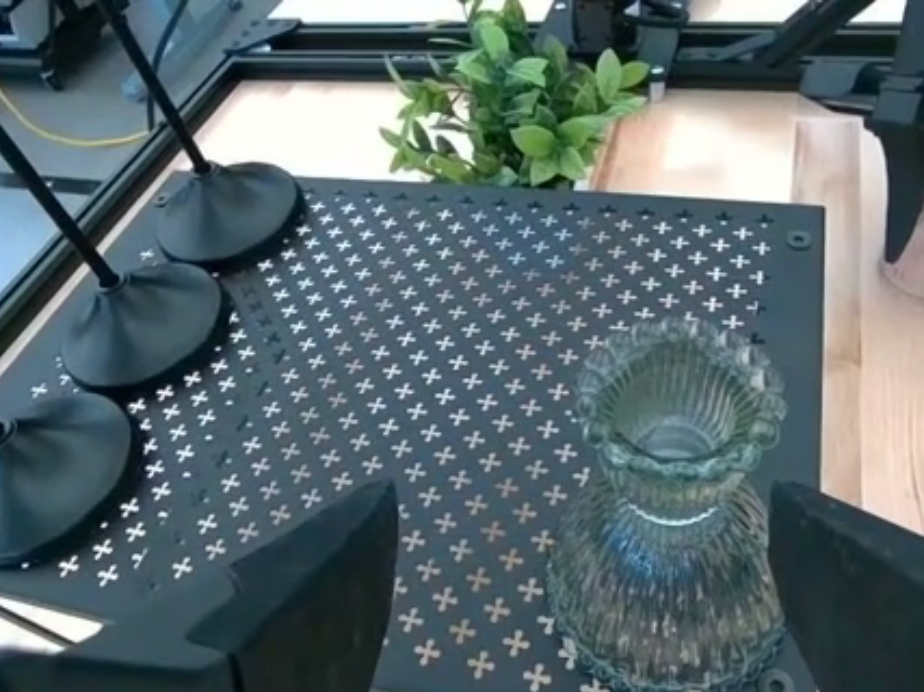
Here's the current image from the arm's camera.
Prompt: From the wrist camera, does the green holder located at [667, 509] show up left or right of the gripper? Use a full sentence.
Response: To line up with the green holder located at [667, 509], the gripper must shift right.

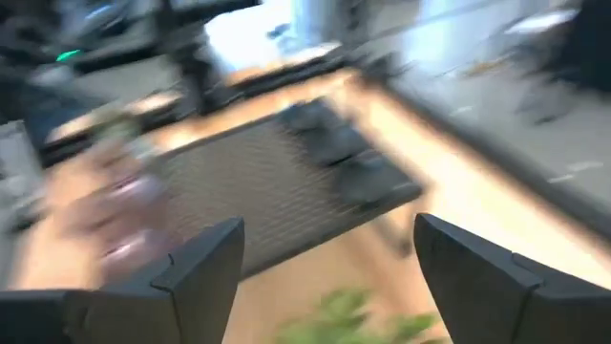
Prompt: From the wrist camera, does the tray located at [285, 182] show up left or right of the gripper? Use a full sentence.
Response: To line up with the tray located at [285, 182], the gripper must shift left.

